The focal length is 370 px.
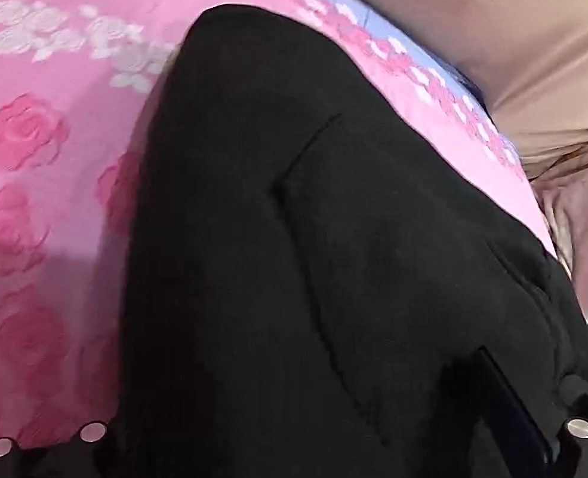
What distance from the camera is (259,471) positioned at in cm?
7.3

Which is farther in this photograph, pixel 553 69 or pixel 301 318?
pixel 553 69

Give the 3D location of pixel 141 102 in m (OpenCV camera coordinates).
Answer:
(-0.076, -0.067, 0.162)

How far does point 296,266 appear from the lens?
120 mm

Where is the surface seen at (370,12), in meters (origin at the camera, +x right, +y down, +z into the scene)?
(0.109, -0.359, 0.493)

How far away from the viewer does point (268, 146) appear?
0.476 feet

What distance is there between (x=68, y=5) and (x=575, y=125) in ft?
2.865

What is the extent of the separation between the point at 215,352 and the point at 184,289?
0.021 m

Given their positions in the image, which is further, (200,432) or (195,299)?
(195,299)

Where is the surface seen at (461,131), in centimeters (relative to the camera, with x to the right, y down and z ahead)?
(25.0, -16.6, 49.9)

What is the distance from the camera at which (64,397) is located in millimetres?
89

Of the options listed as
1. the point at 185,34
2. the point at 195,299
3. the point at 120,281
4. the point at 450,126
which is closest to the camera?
the point at 195,299

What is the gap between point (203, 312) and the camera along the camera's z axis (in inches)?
3.77

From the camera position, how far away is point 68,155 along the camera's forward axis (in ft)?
0.415

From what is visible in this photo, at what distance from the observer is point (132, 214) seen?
0.134 metres

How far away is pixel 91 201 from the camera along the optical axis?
12.6 cm

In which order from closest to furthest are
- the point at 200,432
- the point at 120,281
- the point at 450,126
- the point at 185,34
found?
the point at 200,432, the point at 120,281, the point at 185,34, the point at 450,126

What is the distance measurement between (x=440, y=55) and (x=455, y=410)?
670mm

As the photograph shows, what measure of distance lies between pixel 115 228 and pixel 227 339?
68mm

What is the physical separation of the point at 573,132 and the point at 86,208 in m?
0.881

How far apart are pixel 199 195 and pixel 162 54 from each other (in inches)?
4.80

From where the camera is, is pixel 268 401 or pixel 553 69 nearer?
pixel 268 401

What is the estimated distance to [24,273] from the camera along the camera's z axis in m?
0.098
